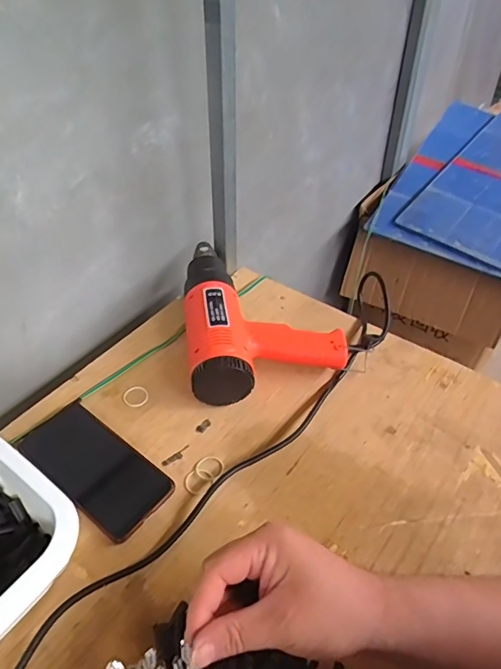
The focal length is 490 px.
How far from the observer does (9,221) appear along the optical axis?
1.745ft

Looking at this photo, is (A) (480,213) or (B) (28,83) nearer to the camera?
(B) (28,83)

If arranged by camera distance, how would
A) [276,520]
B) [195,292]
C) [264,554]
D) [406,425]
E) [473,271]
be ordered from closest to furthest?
[264,554] < [276,520] < [406,425] < [195,292] < [473,271]

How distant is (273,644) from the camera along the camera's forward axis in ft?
1.00

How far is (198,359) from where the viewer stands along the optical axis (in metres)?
0.54

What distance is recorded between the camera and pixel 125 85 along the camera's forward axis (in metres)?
0.59

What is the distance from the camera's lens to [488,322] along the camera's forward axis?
4.335ft

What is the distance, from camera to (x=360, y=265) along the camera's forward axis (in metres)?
1.35

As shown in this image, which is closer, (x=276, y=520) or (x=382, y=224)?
(x=276, y=520)

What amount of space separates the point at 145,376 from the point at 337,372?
0.777 feet

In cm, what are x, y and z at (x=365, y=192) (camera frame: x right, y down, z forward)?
(34.9, -43.1, 148.9)

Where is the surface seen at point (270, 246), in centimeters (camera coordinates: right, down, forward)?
(4.4, -19.3, 108.0)

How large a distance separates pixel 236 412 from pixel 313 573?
257 millimetres

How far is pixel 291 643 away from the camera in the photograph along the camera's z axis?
0.31 m

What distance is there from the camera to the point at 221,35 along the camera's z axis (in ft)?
1.79

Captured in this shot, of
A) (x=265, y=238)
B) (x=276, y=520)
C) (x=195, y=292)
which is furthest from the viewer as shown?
(x=265, y=238)

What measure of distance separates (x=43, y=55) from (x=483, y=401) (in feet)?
2.01

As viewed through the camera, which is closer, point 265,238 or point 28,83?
point 28,83

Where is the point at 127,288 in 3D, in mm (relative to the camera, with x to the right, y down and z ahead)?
(-181, -67, 722)

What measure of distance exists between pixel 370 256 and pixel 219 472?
957mm

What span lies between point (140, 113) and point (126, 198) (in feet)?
0.36

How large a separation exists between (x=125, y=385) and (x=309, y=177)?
0.75 meters

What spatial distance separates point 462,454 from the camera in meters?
0.53
